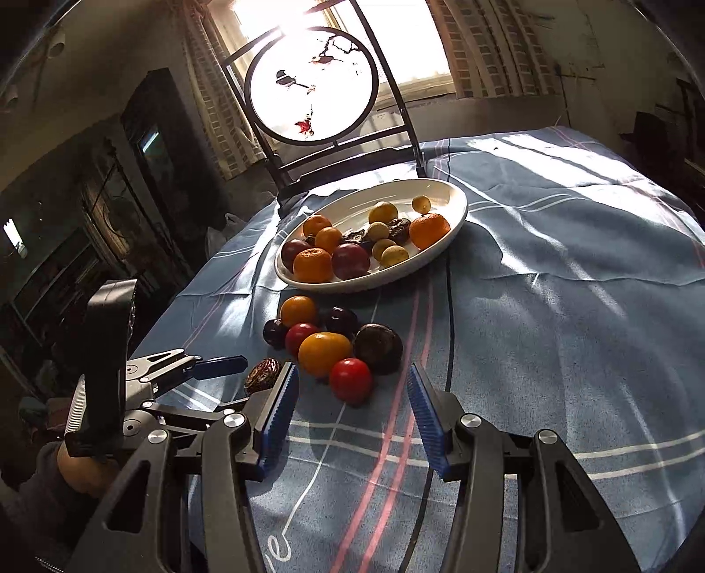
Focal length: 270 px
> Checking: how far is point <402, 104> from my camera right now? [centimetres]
about 44.2 cm
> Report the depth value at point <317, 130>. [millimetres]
about 522 mm
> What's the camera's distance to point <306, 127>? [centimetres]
about 51.8 cm
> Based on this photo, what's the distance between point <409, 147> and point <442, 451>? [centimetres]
about 58.8 cm
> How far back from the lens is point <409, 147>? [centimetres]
about 51.3 cm
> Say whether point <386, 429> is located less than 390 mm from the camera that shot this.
yes
